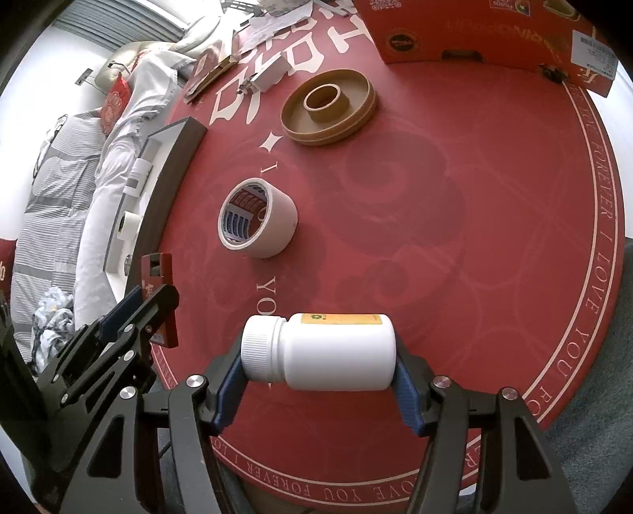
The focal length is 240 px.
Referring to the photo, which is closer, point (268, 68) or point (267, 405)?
point (267, 405)

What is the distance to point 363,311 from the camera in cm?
13.6

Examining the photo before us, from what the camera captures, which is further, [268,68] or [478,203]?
[268,68]

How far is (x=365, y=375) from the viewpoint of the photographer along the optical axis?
0.085 m

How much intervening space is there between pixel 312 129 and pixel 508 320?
0.615ft

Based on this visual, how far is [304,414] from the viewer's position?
14.1cm

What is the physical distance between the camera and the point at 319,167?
0.166 meters

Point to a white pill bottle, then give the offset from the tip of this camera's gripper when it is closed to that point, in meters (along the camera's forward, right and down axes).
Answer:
(325, 352), offset (-0.043, 0.001, -0.006)

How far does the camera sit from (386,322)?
9.5 centimetres

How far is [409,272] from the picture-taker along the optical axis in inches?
4.99

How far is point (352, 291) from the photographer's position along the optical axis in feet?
0.460

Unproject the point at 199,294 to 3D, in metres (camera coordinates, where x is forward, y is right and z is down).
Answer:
(0.208, -0.111, 0.022)

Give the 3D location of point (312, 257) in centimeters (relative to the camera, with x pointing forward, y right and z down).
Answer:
(15.7, -0.4, -0.8)

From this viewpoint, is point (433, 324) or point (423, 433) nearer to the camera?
point (423, 433)

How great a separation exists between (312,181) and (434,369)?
144 mm

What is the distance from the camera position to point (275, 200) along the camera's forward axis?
144mm

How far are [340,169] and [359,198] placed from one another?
0.093 ft

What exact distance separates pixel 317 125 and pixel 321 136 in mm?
23
